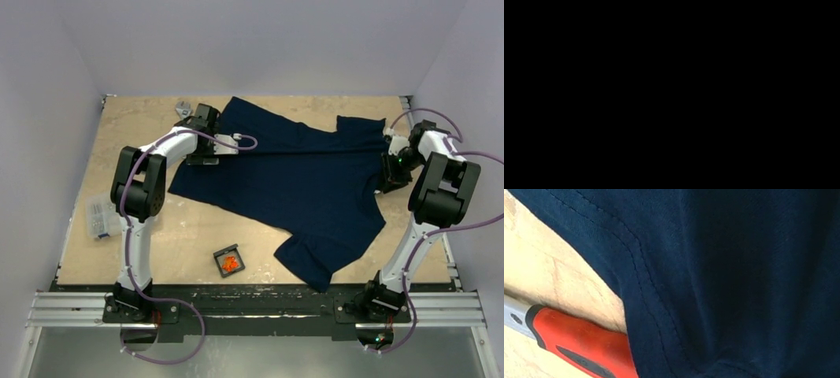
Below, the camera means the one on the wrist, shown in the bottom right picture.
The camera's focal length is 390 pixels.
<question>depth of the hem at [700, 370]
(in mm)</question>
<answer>138</answer>
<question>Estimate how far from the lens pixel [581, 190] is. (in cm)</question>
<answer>12.3</answer>
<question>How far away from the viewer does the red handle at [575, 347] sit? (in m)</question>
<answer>0.186</answer>
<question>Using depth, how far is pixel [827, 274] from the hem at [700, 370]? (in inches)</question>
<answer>2.4</answer>
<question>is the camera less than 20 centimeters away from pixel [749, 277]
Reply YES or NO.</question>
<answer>YES.</answer>
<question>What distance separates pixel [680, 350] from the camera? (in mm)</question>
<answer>136</answer>
